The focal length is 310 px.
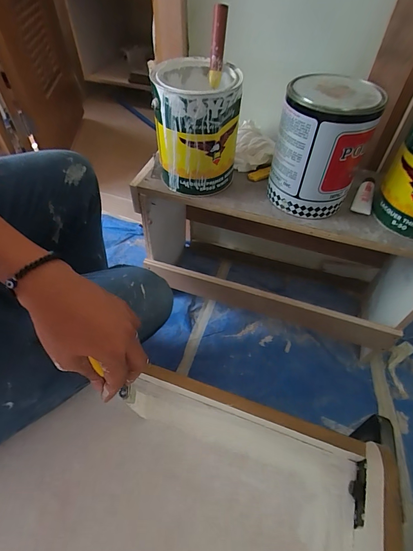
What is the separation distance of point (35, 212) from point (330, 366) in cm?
81.8

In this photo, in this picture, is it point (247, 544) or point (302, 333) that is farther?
point (302, 333)

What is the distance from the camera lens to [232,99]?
0.536 m

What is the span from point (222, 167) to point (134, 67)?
1.851 m

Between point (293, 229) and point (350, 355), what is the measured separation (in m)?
0.481

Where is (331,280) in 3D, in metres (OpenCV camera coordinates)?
(0.429, 0.018, 1.049)

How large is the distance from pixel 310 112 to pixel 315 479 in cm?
52.2

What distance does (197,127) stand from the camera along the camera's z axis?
537 millimetres

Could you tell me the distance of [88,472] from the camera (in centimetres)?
39.7

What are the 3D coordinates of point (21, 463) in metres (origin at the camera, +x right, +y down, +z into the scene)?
(-0.242, 0.246, 0.400)

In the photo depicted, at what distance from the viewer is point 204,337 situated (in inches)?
36.75

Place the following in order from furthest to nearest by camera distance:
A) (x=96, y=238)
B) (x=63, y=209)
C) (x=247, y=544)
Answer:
(x=96, y=238)
(x=63, y=209)
(x=247, y=544)

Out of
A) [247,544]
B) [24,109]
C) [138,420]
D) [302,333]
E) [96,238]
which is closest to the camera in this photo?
[247,544]

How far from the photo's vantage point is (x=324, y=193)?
0.565 metres

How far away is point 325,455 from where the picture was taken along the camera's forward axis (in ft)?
1.353

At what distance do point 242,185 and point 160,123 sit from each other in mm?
221

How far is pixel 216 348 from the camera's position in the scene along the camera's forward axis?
35.68 inches

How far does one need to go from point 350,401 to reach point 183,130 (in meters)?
0.775

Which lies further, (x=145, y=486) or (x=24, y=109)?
(x=24, y=109)

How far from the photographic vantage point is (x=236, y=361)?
2.914 ft

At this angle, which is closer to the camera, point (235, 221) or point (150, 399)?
point (150, 399)

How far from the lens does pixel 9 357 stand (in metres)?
0.363

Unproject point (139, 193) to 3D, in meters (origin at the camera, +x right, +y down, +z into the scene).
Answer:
(-0.152, -0.185, 0.692)
